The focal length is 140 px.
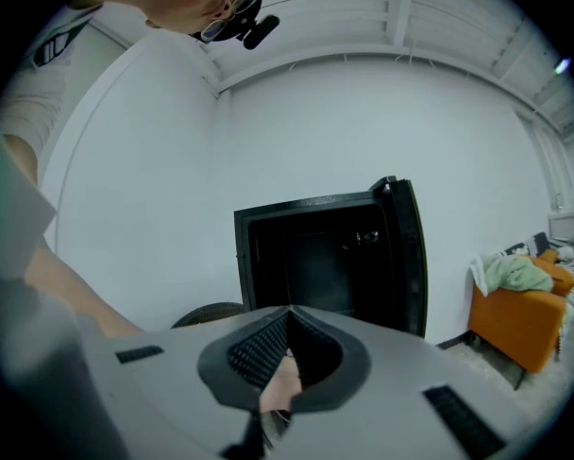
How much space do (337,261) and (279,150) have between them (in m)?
0.88

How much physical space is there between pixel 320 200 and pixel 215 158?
4.044ft

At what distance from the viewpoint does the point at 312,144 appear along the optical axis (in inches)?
36.44

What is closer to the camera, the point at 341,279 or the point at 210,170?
the point at 341,279

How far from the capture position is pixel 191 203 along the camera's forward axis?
0.92 metres

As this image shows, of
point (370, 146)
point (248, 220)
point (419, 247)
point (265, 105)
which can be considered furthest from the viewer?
point (265, 105)

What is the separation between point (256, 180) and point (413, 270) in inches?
40.25

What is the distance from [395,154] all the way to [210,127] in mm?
1613

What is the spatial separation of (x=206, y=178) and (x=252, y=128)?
58.4 cm

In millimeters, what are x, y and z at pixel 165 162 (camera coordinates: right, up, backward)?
(-802, 444, -734)

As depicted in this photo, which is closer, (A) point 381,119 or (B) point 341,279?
(B) point 341,279

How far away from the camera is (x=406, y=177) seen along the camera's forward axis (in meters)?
0.74

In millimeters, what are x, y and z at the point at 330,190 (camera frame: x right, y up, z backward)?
(278, 254, -868)

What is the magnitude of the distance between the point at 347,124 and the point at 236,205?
1.03 metres

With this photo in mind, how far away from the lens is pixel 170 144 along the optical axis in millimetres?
757

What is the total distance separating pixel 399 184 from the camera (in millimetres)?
232

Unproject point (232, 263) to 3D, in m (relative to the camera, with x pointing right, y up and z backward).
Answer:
(-0.400, -0.242, -1.000)

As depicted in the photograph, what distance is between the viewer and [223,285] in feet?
3.29

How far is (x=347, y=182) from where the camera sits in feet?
2.76

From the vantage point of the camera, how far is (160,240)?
0.68 m

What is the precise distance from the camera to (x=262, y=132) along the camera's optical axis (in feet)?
3.43

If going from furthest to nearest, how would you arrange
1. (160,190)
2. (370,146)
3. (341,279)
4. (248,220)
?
1. (370,146)
2. (160,190)
3. (341,279)
4. (248,220)

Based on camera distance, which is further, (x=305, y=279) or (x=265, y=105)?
(x=265, y=105)
